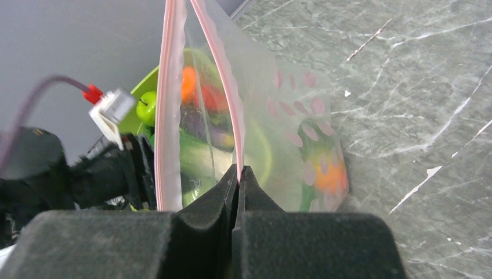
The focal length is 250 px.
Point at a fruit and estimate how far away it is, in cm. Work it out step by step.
Location: (145, 104)
Edges: (144, 124), (147, 92)
Span in pixels = sqrt((147 - 144)^2 + (124 - 92)^2) = 32 px
True span: about 6.8 cm
Depth = focal length * true span / span in pixels = 250 * 6.8 / 32 = 53.1 cm
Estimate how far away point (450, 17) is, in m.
0.410
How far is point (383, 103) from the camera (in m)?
0.417
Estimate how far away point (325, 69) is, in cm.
47.4
